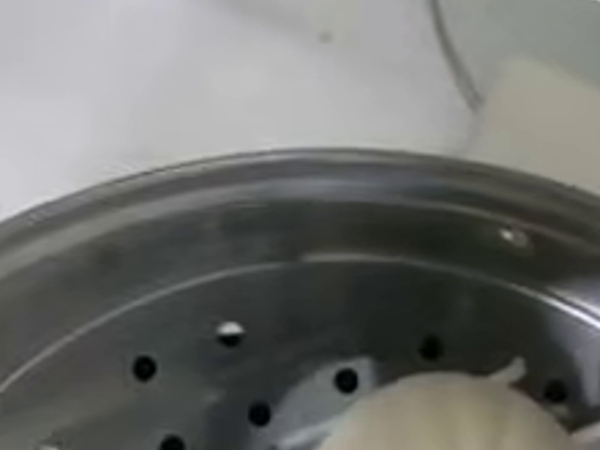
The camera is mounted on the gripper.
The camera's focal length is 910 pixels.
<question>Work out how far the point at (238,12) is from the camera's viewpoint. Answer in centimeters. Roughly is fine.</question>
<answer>Roughly 43 centimeters.</answer>
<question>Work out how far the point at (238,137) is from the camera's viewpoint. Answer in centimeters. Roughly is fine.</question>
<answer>Roughly 42 centimeters.</answer>
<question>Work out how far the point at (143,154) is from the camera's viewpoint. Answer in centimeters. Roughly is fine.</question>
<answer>Roughly 42 centimeters.</answer>
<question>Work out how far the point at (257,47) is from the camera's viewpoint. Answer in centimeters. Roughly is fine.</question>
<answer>Roughly 43 centimeters.</answer>
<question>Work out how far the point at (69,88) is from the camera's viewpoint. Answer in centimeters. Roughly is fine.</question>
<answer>Roughly 43 centimeters.</answer>
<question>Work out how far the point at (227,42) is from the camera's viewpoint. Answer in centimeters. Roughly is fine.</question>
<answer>Roughly 43 centimeters.</answer>
